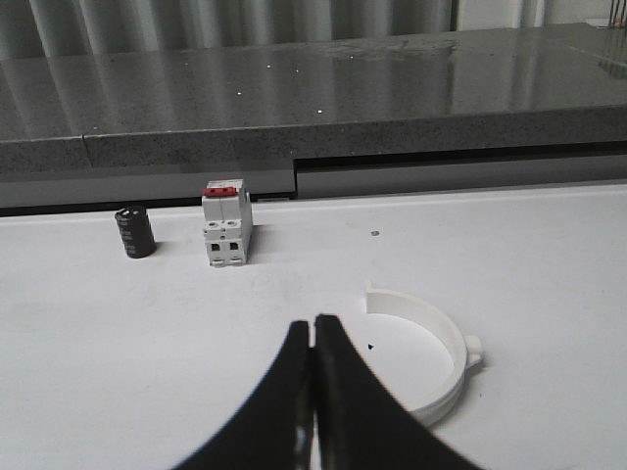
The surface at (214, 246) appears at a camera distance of 45.6 cm.
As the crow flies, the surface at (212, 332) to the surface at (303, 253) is 13.2 cm.
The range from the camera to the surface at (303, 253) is 48.1 cm.
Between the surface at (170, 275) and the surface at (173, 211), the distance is 13.7 cm.
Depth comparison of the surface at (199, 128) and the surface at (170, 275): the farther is the surface at (199, 128).
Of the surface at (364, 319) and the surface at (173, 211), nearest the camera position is the surface at (364, 319).
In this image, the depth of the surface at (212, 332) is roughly 38.6 cm.
